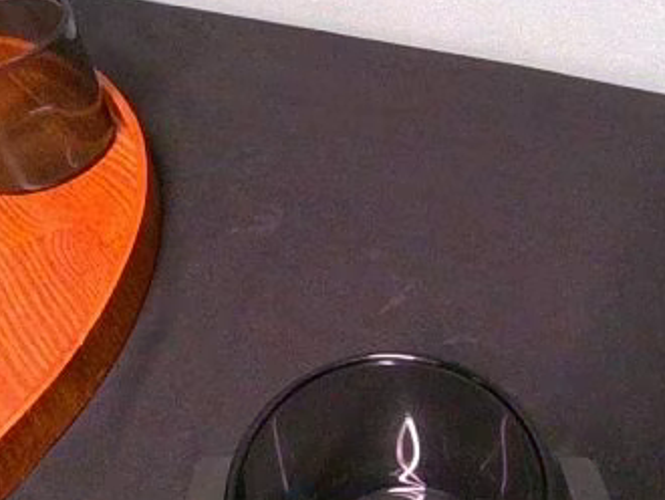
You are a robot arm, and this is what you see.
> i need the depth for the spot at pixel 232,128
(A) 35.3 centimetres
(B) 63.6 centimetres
(A) 35.3 centimetres
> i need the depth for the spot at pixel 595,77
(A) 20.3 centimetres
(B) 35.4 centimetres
(B) 35.4 centimetres
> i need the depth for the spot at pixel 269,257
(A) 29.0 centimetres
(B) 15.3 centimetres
(A) 29.0 centimetres
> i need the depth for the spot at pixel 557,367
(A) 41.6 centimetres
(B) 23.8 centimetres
(B) 23.8 centimetres
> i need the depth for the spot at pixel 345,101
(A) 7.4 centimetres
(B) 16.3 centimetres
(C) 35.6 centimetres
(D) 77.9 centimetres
(C) 35.6 centimetres
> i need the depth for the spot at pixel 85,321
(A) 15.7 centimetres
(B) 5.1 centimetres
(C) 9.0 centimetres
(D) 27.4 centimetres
(D) 27.4 centimetres
